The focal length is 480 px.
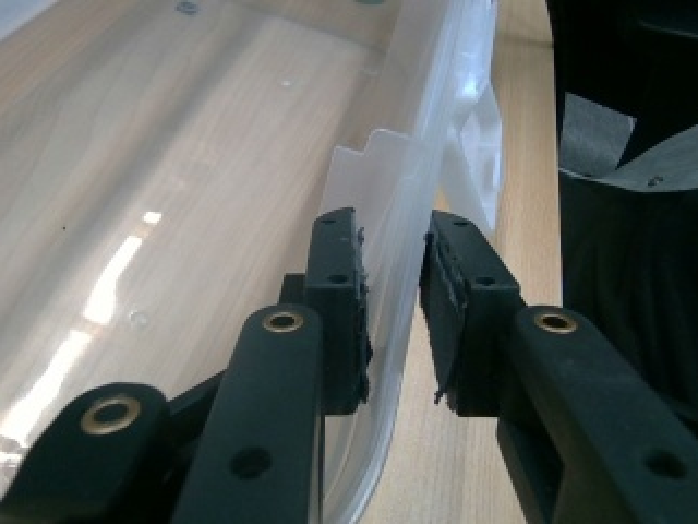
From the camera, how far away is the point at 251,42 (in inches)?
11.44

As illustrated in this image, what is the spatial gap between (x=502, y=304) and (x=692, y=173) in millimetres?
332

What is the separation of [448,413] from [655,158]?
309mm

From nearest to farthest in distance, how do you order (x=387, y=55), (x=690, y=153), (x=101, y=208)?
(x=101, y=208) < (x=387, y=55) < (x=690, y=153)

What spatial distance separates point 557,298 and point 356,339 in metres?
0.17

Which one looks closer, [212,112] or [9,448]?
[9,448]

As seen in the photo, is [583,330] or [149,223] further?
[149,223]

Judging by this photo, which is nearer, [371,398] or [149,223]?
[371,398]

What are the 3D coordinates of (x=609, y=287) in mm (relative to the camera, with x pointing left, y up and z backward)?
(-163, -16, -292)

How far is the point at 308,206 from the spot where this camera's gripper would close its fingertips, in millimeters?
122

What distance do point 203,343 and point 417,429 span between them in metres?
0.09

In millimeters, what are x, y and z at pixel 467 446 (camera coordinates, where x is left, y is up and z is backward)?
(-44, -69, -175)

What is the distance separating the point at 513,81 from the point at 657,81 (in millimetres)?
168

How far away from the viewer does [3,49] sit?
243 mm

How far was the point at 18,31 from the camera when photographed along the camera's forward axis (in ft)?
0.83

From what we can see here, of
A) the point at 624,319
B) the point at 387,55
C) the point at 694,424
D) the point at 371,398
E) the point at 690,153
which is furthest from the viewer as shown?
the point at 690,153

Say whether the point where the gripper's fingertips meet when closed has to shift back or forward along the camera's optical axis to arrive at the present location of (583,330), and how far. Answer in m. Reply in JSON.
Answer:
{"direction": "back", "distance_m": 0.035}

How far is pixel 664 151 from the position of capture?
36.3cm

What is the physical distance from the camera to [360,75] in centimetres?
29.5

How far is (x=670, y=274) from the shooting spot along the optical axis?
0.27 metres

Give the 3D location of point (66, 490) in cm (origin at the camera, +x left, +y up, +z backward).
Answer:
(3.0, -2.4, -5.0)

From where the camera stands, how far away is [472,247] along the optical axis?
0.10 metres

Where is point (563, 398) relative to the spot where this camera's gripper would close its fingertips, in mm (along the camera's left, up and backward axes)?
(-21, -22, 48)

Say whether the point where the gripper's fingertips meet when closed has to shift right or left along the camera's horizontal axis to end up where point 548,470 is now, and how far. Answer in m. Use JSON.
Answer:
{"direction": "right", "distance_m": 0.024}

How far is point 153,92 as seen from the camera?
247mm

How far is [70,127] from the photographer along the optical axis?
0.730 feet

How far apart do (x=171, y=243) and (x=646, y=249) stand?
0.28 meters
